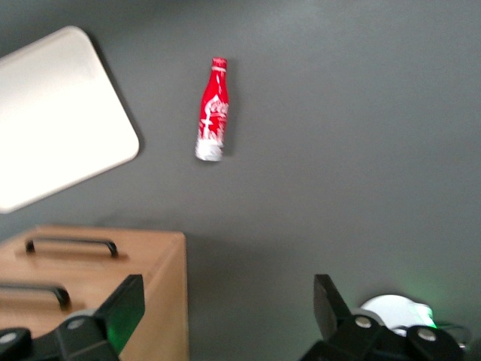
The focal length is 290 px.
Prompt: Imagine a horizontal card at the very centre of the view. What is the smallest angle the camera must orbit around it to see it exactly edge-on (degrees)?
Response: 76

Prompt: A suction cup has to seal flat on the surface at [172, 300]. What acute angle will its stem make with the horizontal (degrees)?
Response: 4

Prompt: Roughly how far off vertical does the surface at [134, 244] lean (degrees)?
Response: 3

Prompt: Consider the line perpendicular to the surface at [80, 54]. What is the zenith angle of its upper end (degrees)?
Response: 1

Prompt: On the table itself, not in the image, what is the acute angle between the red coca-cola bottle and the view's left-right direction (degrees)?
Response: 83

